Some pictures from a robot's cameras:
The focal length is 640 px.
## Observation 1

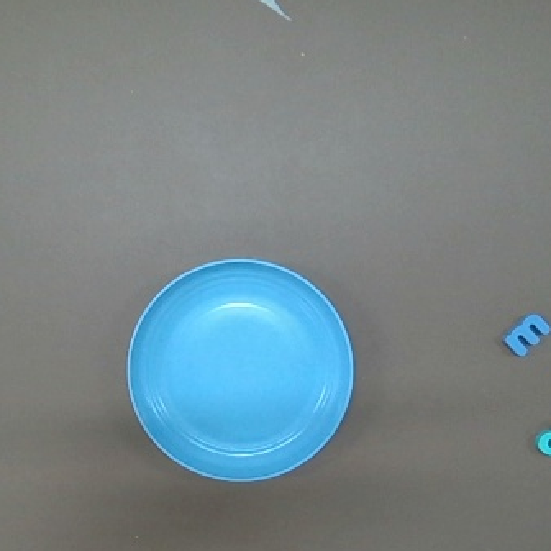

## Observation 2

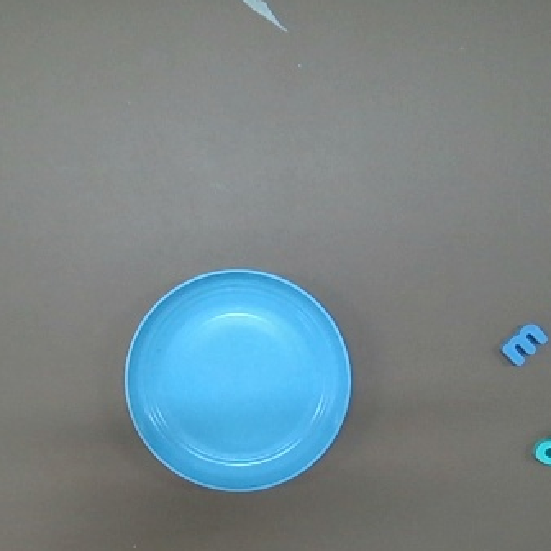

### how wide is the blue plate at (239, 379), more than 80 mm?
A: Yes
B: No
A

